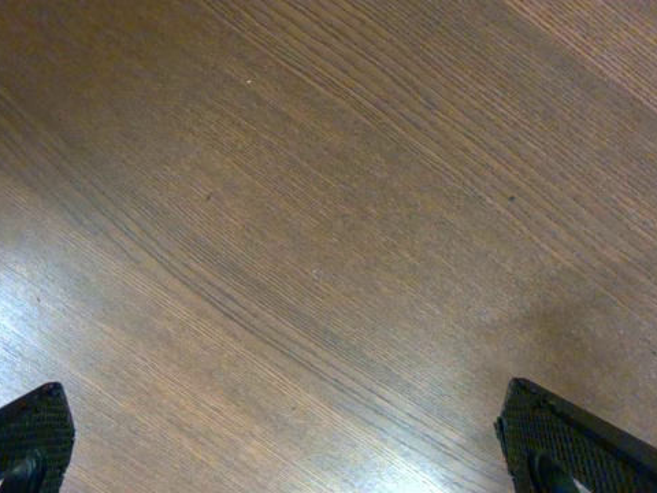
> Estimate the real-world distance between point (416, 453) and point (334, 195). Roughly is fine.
Approximately 8 inches
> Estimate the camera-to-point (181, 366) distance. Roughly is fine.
Approximately 13 inches
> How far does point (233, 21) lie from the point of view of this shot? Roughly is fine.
Approximately 11 inches
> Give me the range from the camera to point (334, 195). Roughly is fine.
Approximately 12 inches
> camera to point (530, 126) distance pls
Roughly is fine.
Approximately 11 inches
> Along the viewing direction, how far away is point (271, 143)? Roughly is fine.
Approximately 12 inches
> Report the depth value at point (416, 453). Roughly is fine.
Approximately 13 inches
